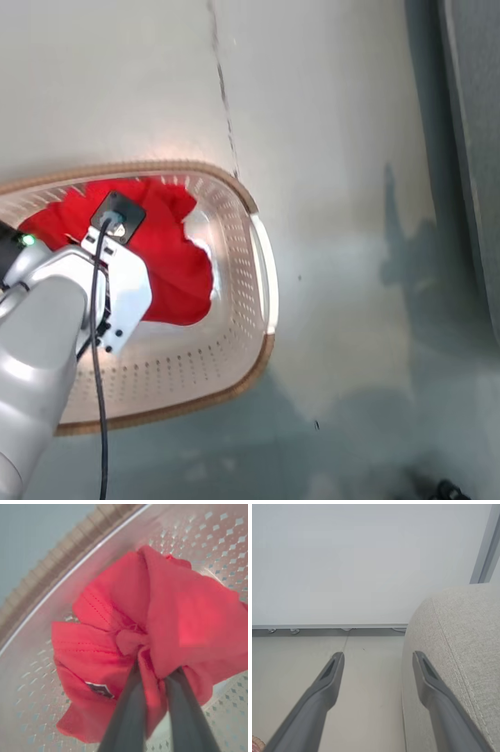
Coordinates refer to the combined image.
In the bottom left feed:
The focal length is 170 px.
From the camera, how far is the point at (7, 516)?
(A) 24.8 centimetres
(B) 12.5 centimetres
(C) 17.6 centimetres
(A)

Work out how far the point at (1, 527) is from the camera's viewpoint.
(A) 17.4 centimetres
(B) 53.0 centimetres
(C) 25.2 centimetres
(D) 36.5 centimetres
(C)

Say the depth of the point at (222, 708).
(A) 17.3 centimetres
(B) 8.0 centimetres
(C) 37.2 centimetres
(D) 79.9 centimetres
(A)

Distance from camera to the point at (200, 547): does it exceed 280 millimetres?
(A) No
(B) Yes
(A)

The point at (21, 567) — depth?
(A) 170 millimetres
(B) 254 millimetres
(B)

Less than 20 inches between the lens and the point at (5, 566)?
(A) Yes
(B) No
(A)

